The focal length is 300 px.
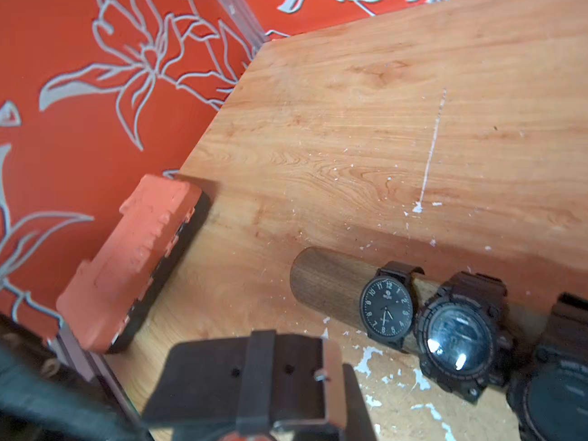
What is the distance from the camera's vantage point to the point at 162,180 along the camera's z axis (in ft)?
1.825

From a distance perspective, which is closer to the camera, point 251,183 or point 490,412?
point 490,412

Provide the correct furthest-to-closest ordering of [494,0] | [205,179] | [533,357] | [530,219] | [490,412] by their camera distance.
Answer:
[205,179], [494,0], [530,219], [490,412], [533,357]

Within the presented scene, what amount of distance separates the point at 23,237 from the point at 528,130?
73.2 cm

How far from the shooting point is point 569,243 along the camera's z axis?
215 mm

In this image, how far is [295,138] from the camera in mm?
483

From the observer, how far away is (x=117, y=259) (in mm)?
515

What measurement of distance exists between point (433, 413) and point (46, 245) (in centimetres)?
63.7

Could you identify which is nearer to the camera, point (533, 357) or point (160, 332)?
point (533, 357)

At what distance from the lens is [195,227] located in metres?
0.506

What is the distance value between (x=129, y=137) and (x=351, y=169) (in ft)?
1.535

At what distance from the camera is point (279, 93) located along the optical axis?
1.877ft

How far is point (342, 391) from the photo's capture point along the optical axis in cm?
8.1

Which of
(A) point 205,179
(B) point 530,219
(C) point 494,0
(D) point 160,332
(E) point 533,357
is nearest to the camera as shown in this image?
(E) point 533,357

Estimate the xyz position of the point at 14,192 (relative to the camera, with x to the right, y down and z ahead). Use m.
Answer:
(-0.437, -0.043, 0.546)

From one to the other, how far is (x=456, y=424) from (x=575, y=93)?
0.286m

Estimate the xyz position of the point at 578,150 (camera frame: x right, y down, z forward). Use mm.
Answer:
(246, -57, 230)

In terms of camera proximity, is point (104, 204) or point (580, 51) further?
point (104, 204)

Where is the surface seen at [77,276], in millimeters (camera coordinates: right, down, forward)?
(-356, 87, 568)

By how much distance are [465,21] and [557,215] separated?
0.906 feet

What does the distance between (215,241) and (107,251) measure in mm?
203

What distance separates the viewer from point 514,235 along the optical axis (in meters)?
0.242

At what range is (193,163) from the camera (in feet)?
2.144
